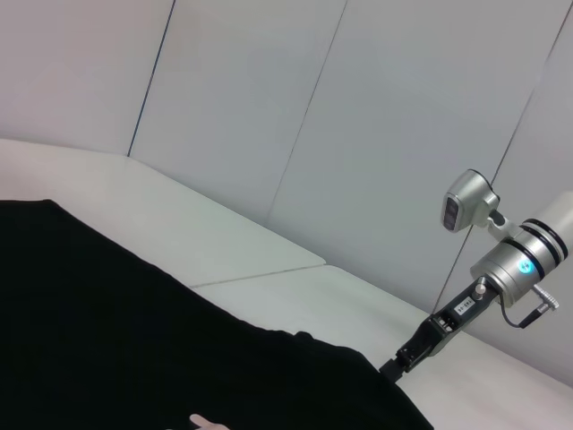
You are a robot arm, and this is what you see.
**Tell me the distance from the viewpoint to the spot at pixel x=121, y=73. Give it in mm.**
Roughly 1136 mm.

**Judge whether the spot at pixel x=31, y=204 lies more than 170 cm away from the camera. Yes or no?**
no

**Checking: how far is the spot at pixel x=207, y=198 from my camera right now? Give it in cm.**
Roughly 116.7 cm from the viewpoint.

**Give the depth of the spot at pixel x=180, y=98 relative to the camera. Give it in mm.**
It's roughly 1175 mm from the lens.

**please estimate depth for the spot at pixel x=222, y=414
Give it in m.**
0.440 m or so.

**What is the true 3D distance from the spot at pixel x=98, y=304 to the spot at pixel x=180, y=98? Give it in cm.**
Around 71.8 cm, point to point.

